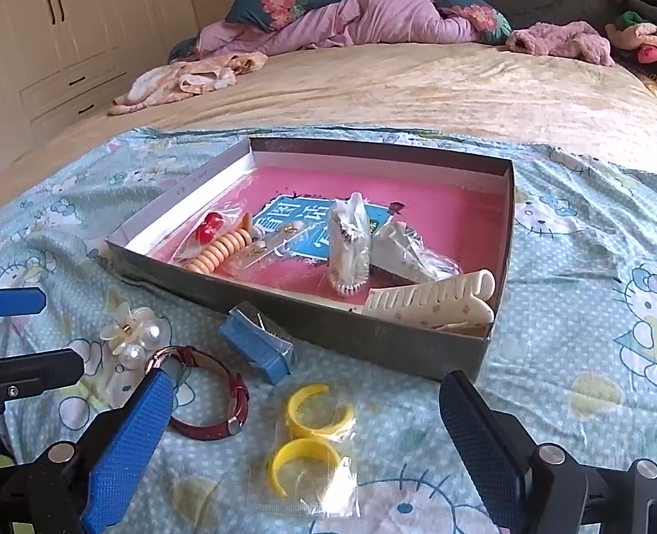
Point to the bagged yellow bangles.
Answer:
(313, 444)

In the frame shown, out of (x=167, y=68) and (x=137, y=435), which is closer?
(x=137, y=435)

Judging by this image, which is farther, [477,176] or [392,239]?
[477,176]

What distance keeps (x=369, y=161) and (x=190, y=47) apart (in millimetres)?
1354

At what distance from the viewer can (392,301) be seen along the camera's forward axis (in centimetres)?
20.5

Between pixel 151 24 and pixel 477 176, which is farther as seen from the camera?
pixel 151 24

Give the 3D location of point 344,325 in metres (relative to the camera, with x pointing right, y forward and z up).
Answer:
(0.009, 0.203, -0.031)

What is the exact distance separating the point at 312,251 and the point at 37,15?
2.422m

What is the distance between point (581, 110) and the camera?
573 millimetres

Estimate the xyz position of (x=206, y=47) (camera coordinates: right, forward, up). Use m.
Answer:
(-0.473, 1.285, 0.885)

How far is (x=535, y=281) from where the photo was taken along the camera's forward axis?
0.802 feet

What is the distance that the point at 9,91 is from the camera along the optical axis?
1.373m

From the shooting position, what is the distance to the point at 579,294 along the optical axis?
0.223m

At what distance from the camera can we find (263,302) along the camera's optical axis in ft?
0.725

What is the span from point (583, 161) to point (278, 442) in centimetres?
43.7

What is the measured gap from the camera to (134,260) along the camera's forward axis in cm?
27.1

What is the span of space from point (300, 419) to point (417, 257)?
0.119 metres

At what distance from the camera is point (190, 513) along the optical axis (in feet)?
0.507
